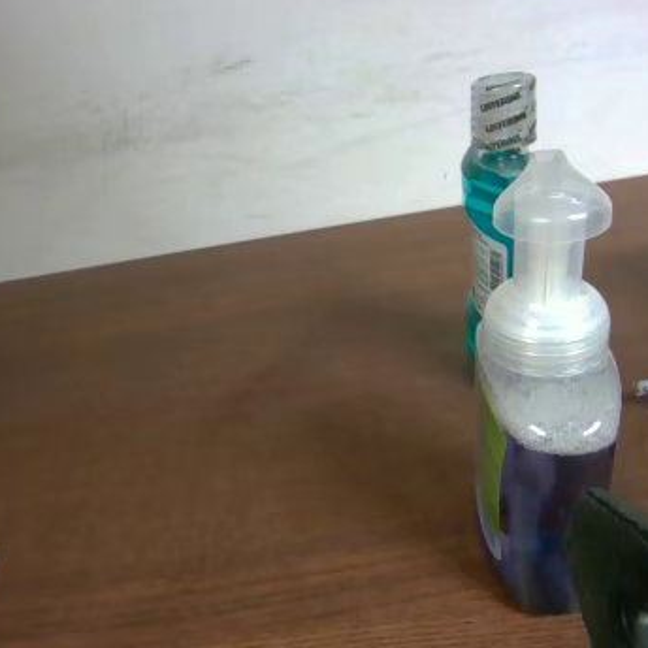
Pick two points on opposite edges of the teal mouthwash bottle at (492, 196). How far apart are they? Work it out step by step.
Actual size ~ 17.4 cm
Edge pixels: (472, 358), (508, 74)
Apparent size = sqrt((508 - 472)**2 + (358 - 74)**2) = 286 px
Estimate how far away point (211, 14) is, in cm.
53.4
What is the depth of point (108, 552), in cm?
30.6
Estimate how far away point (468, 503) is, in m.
0.294
